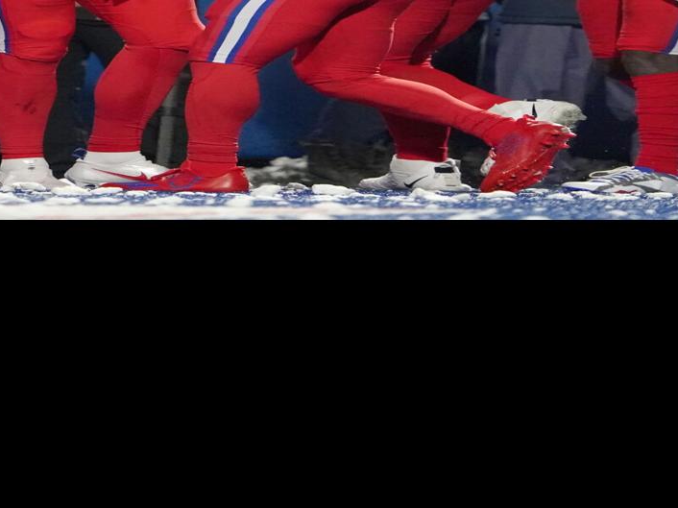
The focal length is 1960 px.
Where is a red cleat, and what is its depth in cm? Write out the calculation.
Position in the image: (191, 182)
Edges: (102, 185), (249, 181)
Size in pixels = sqrt((249 - 102)^2 + (185 - 181)^2) = 147 px
True size ≈ 31.2 cm
Distance from the camera = focal length * true size / size in pixels = 1960 * 31.2 / 147 = 416.0 cm
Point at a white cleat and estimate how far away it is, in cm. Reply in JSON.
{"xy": [630, 182], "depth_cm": 421.6}
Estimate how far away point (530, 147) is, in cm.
415.9
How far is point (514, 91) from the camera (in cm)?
424.5
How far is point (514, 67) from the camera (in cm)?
424.3
